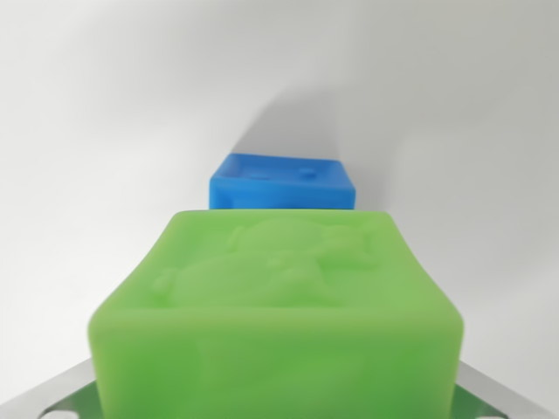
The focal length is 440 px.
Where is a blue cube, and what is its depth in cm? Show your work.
Location: (249, 181)
Opposite edges: (210, 181), (350, 181)
Span in pixels = 350 - 210 = 140 px
True span ≈ 5.4 cm
Depth = focal length * true span / span in pixels = 440 * 5.4 / 140 = 17.0 cm
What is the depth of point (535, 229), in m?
0.216
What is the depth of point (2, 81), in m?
0.199
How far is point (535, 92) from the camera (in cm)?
19.8
